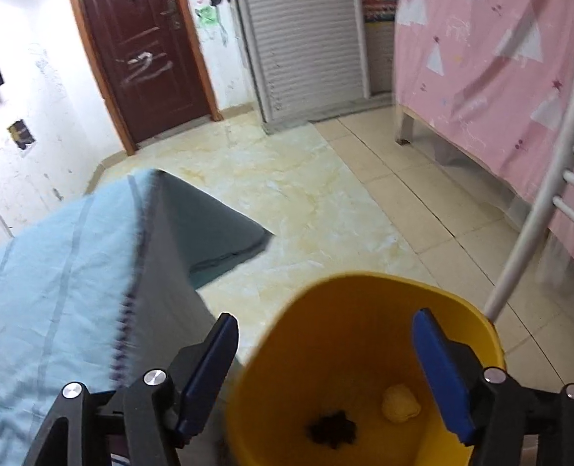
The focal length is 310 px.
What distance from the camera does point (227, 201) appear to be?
1.550 meters

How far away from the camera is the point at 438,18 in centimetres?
93.3

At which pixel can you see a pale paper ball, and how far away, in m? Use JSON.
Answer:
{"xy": [400, 402], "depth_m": 0.328}

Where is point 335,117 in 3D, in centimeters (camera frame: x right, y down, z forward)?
(32.8, -81.9, 202.2)

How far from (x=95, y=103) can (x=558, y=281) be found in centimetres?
311.1

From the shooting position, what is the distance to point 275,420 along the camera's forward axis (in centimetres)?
28.9

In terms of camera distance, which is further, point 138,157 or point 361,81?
point 138,157

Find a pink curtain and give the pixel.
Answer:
[544, 26]

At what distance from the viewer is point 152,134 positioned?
2384 millimetres

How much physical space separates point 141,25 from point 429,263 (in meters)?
2.524

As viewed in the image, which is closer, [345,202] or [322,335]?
[322,335]

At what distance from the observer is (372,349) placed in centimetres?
36.0

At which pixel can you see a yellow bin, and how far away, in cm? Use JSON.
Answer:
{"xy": [370, 298], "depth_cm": 30.0}

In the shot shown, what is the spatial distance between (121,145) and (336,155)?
190.4 cm

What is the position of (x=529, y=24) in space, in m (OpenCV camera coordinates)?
(0.766, -0.710, 0.577)

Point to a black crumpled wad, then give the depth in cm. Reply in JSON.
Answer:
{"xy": [332, 430], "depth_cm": 33.2}

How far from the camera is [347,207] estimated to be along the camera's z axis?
4.366 feet

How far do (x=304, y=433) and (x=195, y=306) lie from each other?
214 mm

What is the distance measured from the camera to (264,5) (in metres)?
1.424

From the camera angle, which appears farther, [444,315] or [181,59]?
[181,59]

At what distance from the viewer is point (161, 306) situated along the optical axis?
0.706ft
